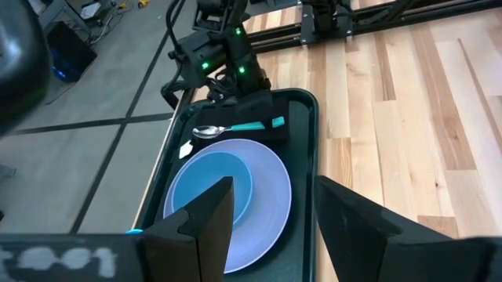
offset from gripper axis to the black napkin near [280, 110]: right 0.046m and down 0.061m
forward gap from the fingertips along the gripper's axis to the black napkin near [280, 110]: 0.422m
